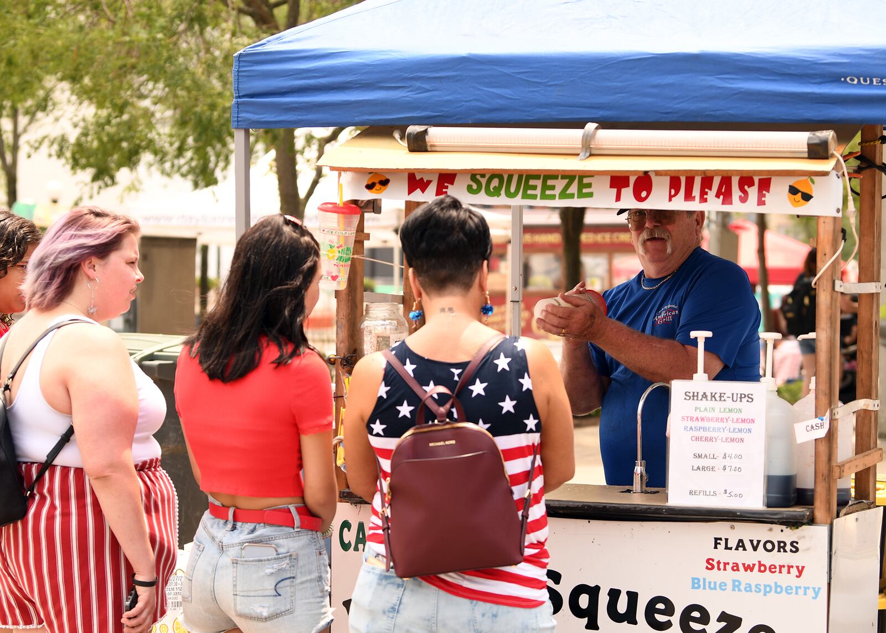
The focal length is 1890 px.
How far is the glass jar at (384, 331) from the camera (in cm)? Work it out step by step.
Edge pixels: (381, 302), (381, 350)
Actual size ~ 16.9 cm
Size in the image = 350 - 302 = 48 px
Depth = focal length * actual size / size in the image = 1890 * 16.9 / 48 = 665.4 cm
